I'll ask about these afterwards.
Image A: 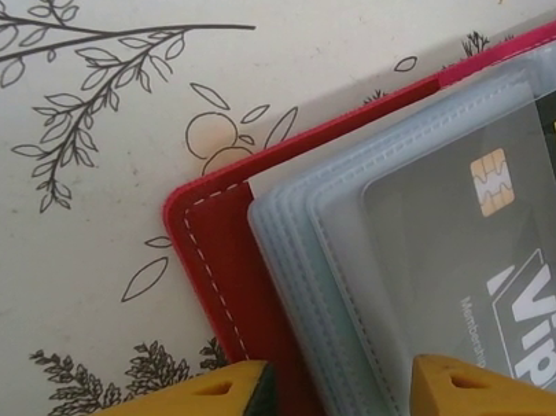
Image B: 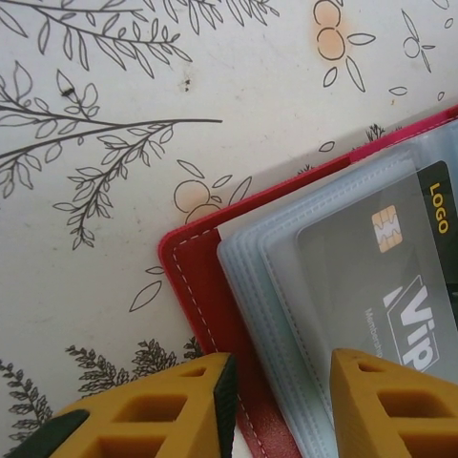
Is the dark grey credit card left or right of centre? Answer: Right.
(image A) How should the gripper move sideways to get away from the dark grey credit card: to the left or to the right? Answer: Left.
